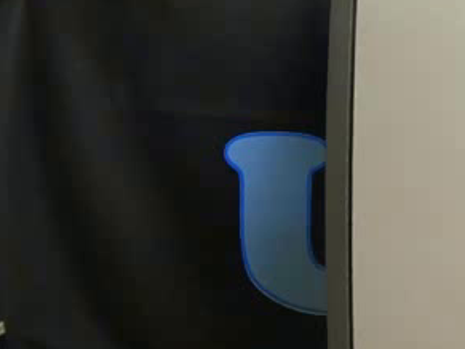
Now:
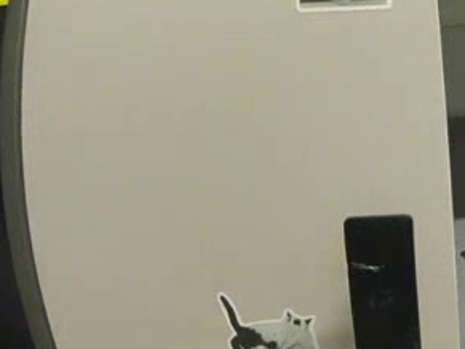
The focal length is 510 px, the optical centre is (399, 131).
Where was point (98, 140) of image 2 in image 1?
[443, 110]
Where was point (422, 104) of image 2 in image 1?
out of view
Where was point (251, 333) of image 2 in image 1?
out of view
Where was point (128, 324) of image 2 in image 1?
[446, 273]
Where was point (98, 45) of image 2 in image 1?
[443, 29]
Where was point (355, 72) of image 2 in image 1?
out of view
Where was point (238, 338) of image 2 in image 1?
out of view
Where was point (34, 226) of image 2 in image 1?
[356, 186]
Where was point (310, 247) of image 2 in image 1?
out of view
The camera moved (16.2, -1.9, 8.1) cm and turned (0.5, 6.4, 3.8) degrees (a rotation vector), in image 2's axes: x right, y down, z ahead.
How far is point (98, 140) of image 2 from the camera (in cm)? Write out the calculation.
Match in image 1: (443, 110)
Lens distortion: too large to triangulate
Depth by eye: about 25.4 cm
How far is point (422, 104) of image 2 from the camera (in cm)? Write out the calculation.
Match in image 1: out of view, so can't triangulate
Depth by eye: about 25.5 cm
